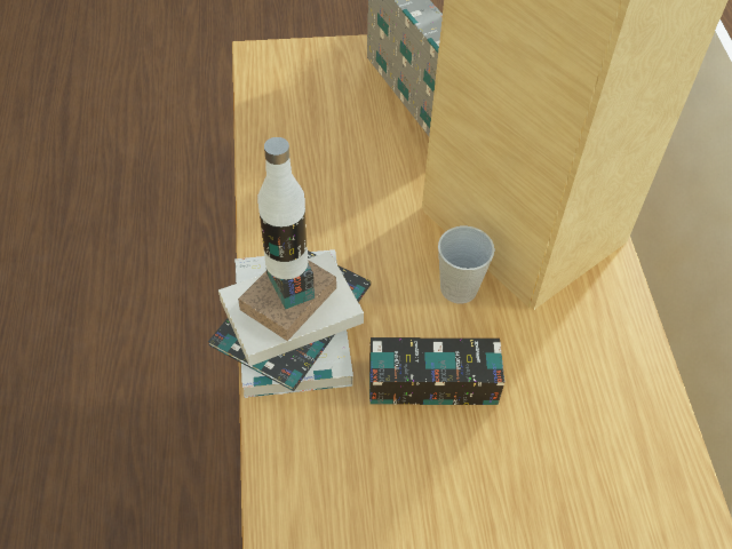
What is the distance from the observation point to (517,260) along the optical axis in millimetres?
1357

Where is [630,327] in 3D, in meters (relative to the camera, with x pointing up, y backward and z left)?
(-0.084, -1.384, -0.417)

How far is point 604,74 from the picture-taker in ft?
3.327

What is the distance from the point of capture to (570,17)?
100.6 centimetres

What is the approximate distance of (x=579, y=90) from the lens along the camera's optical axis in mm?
1056

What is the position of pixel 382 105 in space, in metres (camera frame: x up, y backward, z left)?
(0.321, -1.672, -0.032)

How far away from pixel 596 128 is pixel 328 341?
496 millimetres

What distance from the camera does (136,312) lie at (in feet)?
7.623

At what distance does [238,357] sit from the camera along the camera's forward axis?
4.232ft

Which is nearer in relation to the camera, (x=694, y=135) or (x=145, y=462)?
(x=694, y=135)

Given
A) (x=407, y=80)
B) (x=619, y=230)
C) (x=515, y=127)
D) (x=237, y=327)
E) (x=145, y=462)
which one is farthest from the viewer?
(x=145, y=462)

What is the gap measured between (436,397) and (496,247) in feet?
0.879

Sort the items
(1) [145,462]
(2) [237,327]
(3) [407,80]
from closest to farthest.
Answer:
(2) [237,327]
(3) [407,80]
(1) [145,462]

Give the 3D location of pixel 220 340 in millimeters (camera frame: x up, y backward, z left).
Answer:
(-98, -1307, 217)

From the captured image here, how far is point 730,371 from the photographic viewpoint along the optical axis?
1.686 metres

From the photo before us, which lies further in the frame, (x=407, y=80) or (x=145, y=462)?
(x=145, y=462)

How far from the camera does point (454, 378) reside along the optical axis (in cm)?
124.5

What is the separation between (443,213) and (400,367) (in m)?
0.327

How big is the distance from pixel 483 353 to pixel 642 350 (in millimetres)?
273

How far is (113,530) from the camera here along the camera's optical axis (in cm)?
197.6

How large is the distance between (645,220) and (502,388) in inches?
37.41

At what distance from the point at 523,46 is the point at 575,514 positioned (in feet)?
2.060
